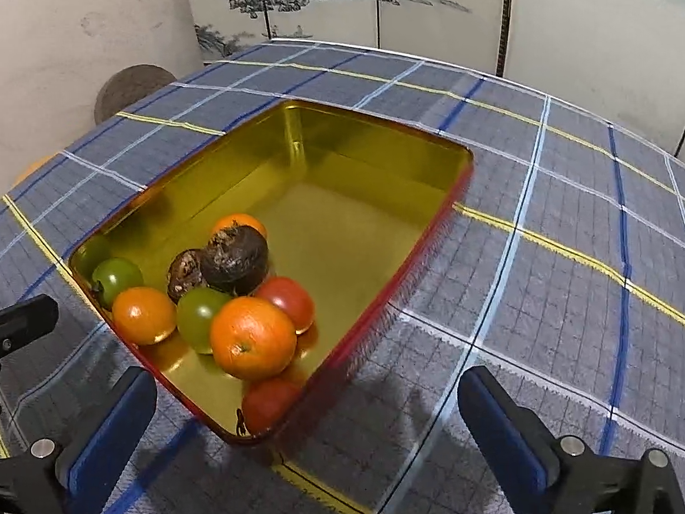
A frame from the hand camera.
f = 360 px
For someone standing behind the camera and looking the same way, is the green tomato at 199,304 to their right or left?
left

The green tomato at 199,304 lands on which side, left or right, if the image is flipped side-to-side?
right

